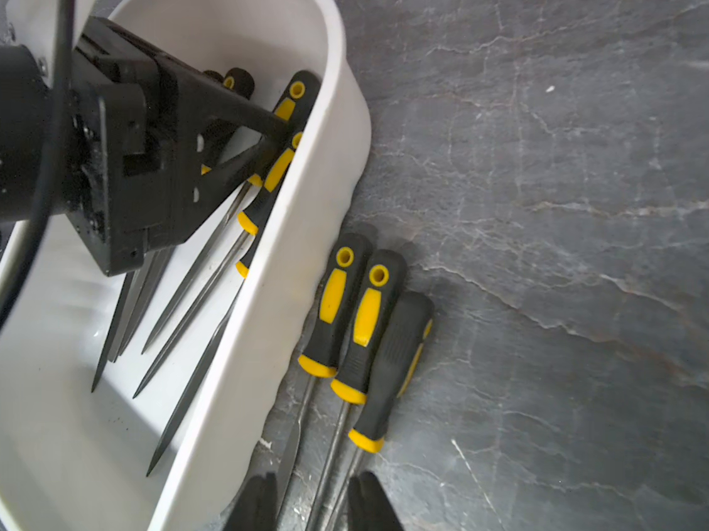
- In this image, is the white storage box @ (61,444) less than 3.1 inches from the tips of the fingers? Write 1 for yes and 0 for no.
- 0
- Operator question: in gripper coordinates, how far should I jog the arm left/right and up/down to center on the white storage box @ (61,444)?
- 5.4 inches to the left / 4.0 inches down
